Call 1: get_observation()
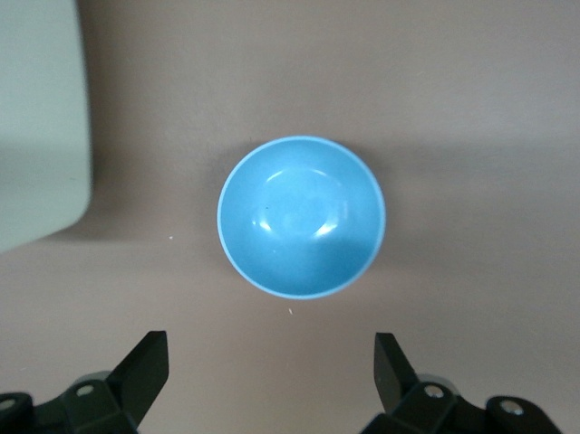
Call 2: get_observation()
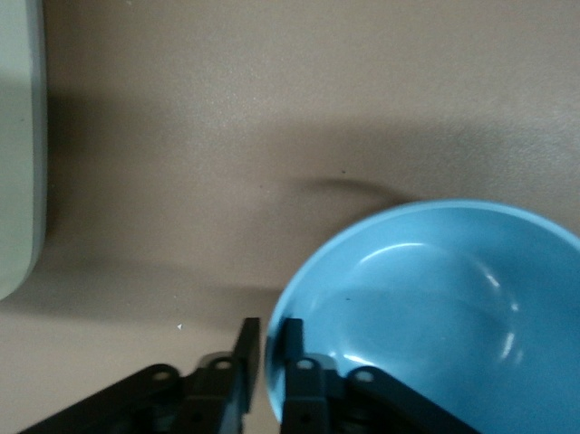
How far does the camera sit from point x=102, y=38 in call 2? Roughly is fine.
6 in
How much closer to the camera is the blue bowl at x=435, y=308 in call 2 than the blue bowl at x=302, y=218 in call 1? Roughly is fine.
6 in
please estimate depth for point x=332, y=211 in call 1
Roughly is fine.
13 in
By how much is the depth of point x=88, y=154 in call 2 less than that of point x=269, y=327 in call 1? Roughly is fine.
8 in
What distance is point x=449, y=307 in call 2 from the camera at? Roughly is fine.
7 in
